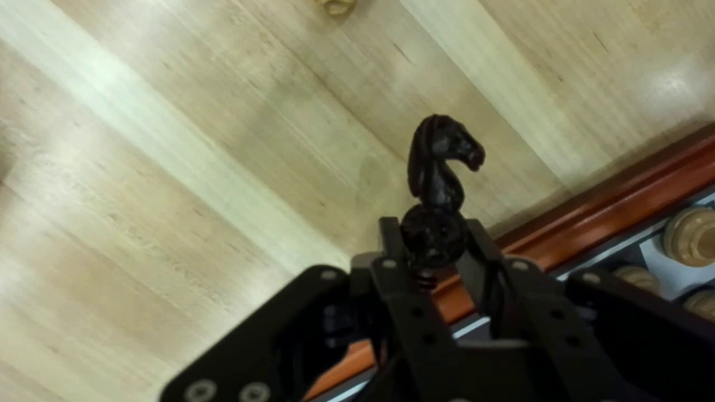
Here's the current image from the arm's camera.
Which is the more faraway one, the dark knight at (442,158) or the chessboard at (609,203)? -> the chessboard
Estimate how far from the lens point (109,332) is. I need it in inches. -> approximately 8.2 in
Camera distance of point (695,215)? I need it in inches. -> approximately 7.9 in
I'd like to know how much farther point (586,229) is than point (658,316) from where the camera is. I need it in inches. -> approximately 4.1 in
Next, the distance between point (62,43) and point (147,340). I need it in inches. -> approximately 5.7 in
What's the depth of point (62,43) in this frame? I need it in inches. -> approximately 6.8 in
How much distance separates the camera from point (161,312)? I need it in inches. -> approximately 8.2 in
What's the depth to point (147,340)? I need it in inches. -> approximately 8.3 in
